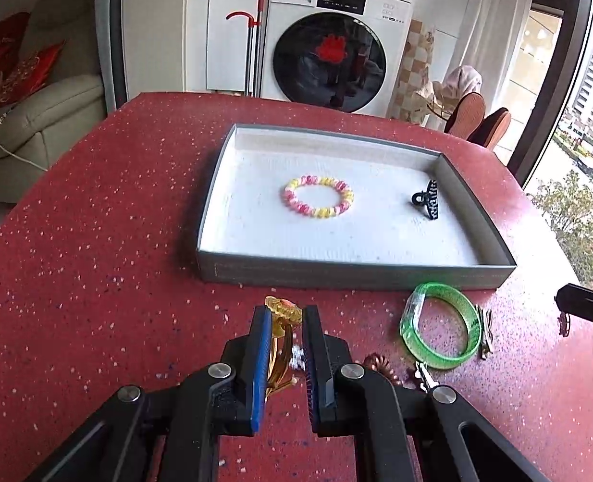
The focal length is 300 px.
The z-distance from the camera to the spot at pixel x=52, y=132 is 71.1 cm.
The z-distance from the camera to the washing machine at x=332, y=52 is 106.9 cm.
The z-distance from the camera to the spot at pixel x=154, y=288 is 21.0 cm.
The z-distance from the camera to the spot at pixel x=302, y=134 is 35.2 cm.
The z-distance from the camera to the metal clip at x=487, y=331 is 21.4 cm.
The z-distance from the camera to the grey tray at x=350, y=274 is 21.6 cm.
